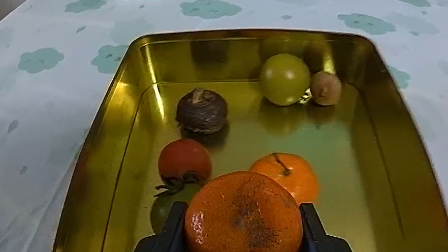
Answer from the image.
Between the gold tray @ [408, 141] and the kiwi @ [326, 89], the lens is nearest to the gold tray.
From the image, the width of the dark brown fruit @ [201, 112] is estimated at 1.4 inches.
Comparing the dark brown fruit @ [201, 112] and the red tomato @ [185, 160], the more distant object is the dark brown fruit.
